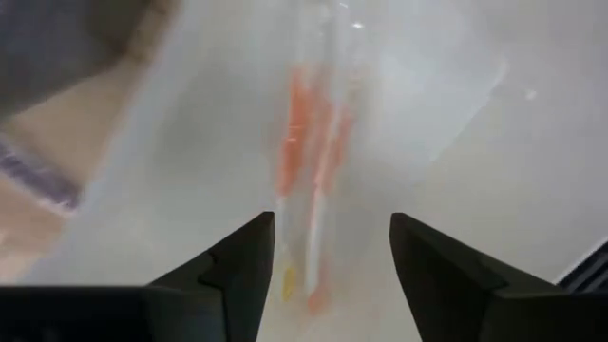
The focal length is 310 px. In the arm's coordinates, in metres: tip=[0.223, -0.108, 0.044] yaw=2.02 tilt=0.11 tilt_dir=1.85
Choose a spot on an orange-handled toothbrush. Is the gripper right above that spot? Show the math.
Orange-handled toothbrush: pixel (293, 152)
Spot straight below the gripper: (313, 170)
Offset right in the image ≈ -0.010 m
Offset up in the image ≈ 0.011 m
Image right, in the arm's axes = (cos(yaw), sin(yaw)) = (cos(2.02), sin(2.02)) = (-0.434, 0.901)
Image up, in the arm's axes = (-sin(yaw), cos(yaw)) = (-0.901, -0.434)
Move = offset right × image right + offset up × image up = -0.010 × (-0.434, 0.901) + 0.011 × (-0.901, -0.434) = (-0.006, -0.014) m
Target = tip + move = (0.223, -0.108) + (-0.006, -0.014) = (0.217, -0.122) m
Length of the move = √((-0.006)² + (-0.014)²) = 0.015 m
Lined up (within 0.02 m)? 0.015 < 0.02, so yes
